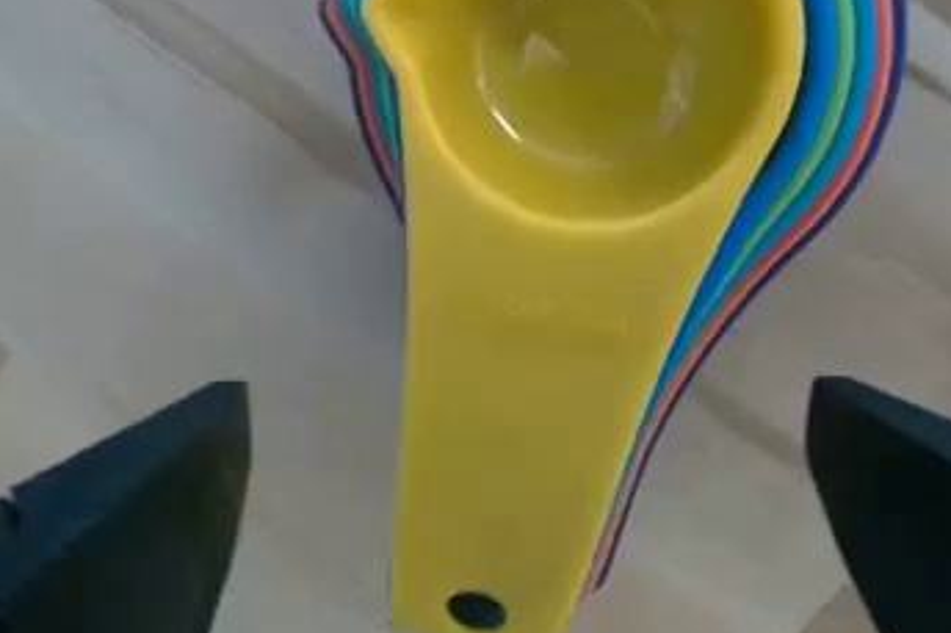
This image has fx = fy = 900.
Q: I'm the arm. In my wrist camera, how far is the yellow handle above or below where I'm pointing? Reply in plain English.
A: The gripper-frame vertical offset from the gripper line to the yellow handle comes out to 43 mm up.
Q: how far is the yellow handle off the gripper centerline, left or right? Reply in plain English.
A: Seen from the wrist camera, the yellow handle is offset from the fingertips by 9 mm to the right.
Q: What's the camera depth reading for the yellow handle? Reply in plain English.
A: From the viewpoint of this photo, the yellow handle is 132 mm away.
